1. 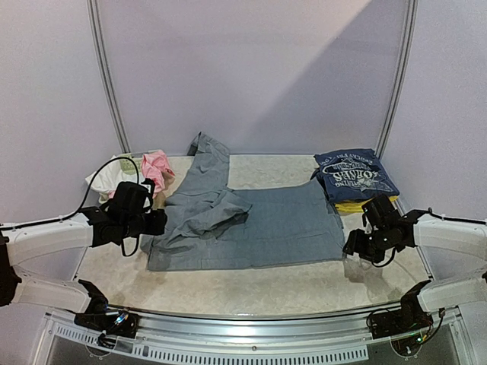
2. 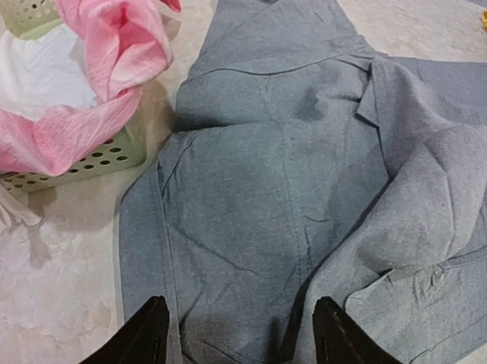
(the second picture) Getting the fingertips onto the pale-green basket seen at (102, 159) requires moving ten centimetres to the left, one centimetre up and twelve centimetres forward.
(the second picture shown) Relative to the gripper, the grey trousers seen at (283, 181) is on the right.
